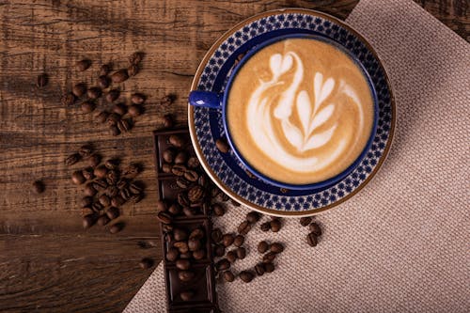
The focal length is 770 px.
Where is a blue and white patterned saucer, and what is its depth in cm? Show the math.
Location: (214, 125)
Edge pixels: (278, 215), (289, 8)
Size in pixels = √((289 - 278)² + (215 - 8)²) = 207 px
Physical size ≈ 15.4 cm
Depth = focal length · physical size / size in pixels = 770 · 15.4 / 207 = 57.3 cm
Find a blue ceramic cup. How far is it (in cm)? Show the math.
Location: (224, 101)
Edge pixels: (192, 92), (374, 135)
Size in pixels = √((374 - 192)² + (135 - 92)²) = 187 px
Physical size ≈ 13.0 cm
Depth = focal length · physical size / size in pixels = 770 · 13.0 / 187 = 53.5 cm
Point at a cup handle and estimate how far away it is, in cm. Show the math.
Location: (205, 99)
Edge pixels: (188, 97), (221, 101)
Size in pixels = √((221 - 188)² + (101 - 97)²) = 33 px
Physical size ≈ 2.3 cm
Depth = focal length · physical size / size in pixels = 770 · 2.3 / 33 = 53.7 cm
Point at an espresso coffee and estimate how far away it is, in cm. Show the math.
Location: (299, 110)
Edge pixels: (227, 116), (372, 106)
Size in pixels = √((372 - 227)² + (116 - 106)²) = 145 px
Physical size ≈ 9.9 cm
Depth = focal length · physical size / size in pixels = 770 · 9.9 / 145 = 52.6 cm
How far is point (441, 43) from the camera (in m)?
0.626
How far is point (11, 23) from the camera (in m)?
0.633
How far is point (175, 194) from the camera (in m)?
0.623
